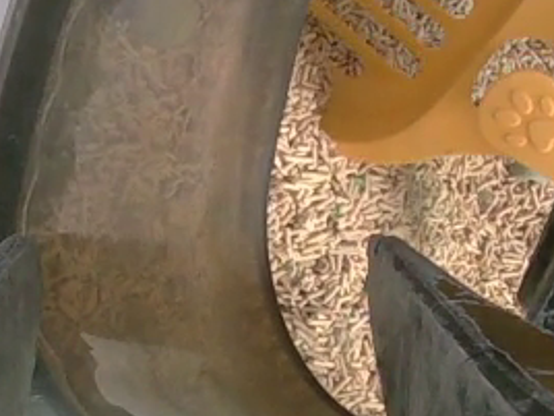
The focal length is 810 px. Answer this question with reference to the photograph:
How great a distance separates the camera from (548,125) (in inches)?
7.05

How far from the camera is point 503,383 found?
0.085m

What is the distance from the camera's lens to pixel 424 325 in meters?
0.112

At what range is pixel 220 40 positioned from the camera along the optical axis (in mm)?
122

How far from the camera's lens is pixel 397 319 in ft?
0.421

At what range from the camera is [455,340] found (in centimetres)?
9.9

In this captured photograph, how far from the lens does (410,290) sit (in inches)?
4.74

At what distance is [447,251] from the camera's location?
24.8cm

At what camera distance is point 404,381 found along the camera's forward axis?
127mm

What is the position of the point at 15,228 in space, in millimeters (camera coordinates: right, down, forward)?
(-47, 4, 142)
